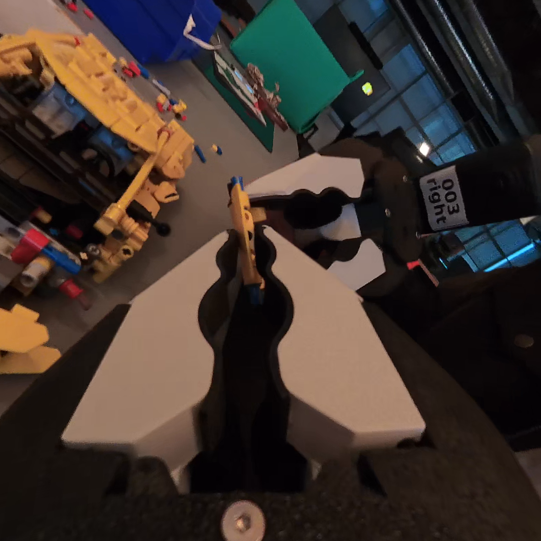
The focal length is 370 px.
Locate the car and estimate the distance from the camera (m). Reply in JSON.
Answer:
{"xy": [12, 161], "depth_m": 0.141}

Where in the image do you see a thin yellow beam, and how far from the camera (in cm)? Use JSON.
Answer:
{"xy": [246, 237], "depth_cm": 14.1}

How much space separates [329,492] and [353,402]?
1.8 centimetres

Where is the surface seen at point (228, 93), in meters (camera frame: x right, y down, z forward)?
(-0.099, -0.394, 0.811)

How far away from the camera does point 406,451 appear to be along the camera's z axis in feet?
0.211

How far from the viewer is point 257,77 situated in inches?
48.14

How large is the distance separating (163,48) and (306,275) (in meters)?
0.459

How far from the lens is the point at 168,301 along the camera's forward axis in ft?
0.310

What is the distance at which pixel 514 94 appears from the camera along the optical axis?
16.848 feet

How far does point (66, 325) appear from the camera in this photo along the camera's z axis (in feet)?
0.550

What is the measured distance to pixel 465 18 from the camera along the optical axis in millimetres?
4966

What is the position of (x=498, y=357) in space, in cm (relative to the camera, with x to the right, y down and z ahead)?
(18.6, 7.2, 31.7)

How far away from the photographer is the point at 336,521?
2.00 inches

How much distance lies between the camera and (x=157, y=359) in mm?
78

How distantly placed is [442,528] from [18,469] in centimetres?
6.4
